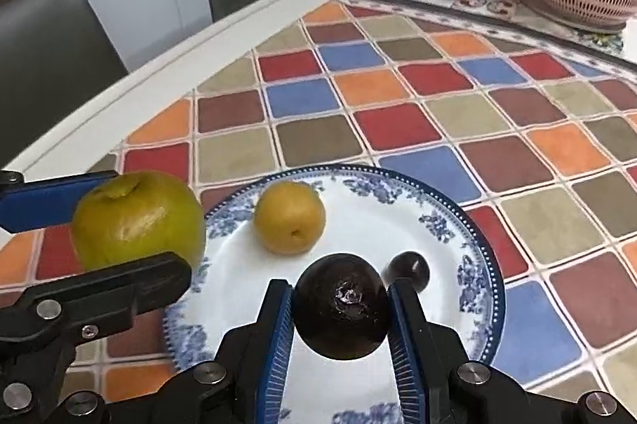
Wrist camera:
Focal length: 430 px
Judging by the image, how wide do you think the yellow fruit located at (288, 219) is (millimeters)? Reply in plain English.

Roughly 47mm.

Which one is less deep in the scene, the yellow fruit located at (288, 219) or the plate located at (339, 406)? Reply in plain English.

I'd say the plate.

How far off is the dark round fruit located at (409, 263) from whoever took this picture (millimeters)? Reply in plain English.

The camera is 261mm from the dark round fruit located at (409, 263).

